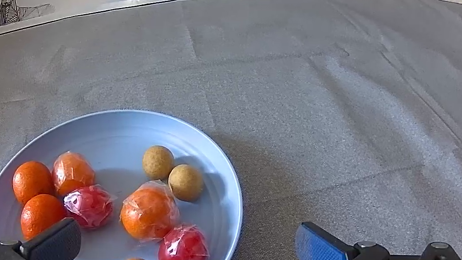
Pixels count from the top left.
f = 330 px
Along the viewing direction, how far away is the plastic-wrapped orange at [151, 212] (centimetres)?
21.0 cm
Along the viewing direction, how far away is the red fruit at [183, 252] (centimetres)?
19.8 cm
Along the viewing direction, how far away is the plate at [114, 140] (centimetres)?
29.3 cm
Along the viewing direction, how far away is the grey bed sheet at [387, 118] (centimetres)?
30.7 cm
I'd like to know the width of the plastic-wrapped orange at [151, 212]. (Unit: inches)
1.5 in
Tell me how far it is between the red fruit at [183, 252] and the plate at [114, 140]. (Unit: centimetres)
13.4 cm
